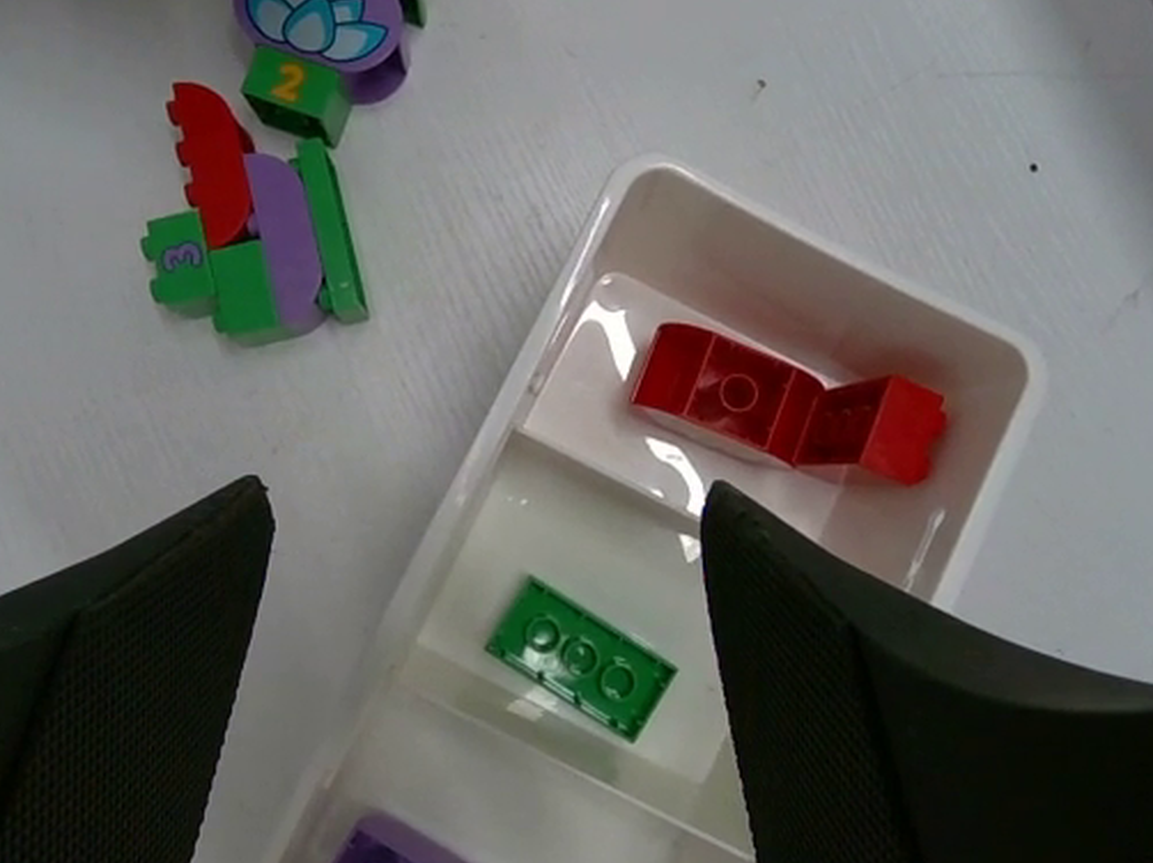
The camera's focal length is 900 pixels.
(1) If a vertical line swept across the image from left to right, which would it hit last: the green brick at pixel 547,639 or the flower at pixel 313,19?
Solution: the green brick
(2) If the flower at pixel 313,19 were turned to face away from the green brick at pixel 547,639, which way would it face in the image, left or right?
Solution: left
